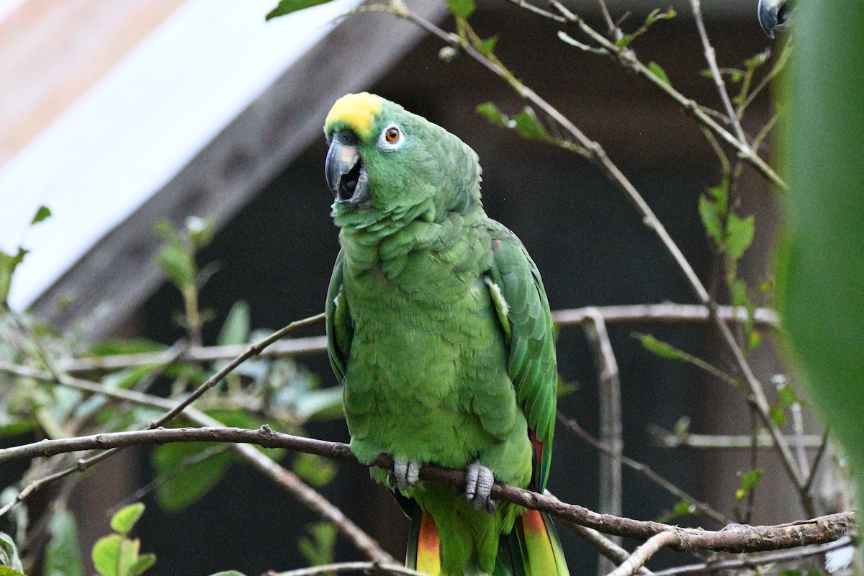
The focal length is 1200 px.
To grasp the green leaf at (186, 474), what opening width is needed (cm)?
4.3 centimeters
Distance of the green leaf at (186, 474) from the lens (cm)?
81.3 centimeters
